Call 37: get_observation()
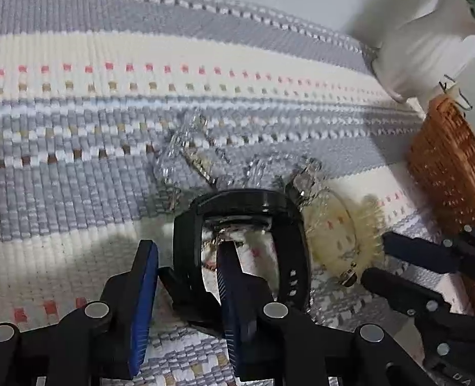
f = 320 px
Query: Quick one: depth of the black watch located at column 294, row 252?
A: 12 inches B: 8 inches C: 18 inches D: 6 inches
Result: D
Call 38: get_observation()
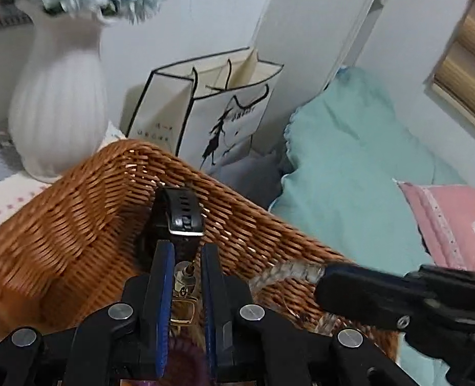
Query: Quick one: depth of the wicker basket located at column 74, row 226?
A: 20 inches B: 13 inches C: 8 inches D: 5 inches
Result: C
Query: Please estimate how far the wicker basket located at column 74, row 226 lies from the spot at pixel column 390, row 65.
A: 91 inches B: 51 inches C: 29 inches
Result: B
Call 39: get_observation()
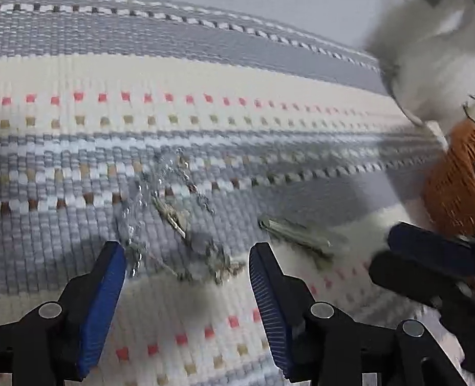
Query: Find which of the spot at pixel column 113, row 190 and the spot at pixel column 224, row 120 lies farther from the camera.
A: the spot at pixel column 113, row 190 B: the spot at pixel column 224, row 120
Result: B
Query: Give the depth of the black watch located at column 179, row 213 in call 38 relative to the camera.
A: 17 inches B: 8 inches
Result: B
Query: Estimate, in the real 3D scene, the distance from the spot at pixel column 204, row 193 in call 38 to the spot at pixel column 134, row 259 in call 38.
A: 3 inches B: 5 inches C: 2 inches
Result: A
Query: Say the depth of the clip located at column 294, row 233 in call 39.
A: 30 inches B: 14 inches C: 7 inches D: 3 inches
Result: C
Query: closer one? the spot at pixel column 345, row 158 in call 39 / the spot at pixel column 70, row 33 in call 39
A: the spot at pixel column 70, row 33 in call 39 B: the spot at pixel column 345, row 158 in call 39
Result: A
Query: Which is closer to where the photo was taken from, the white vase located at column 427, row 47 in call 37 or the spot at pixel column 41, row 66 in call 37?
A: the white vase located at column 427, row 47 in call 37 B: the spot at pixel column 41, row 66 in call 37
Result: B
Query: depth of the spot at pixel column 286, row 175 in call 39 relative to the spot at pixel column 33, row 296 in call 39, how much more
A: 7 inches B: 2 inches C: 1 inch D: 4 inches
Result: D
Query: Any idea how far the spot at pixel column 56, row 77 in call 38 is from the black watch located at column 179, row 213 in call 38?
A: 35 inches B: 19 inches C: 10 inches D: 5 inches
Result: D
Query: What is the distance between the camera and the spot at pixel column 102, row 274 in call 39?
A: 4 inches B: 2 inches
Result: A
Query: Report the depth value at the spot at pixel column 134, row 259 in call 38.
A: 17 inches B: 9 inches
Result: B
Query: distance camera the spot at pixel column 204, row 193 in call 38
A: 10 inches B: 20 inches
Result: A
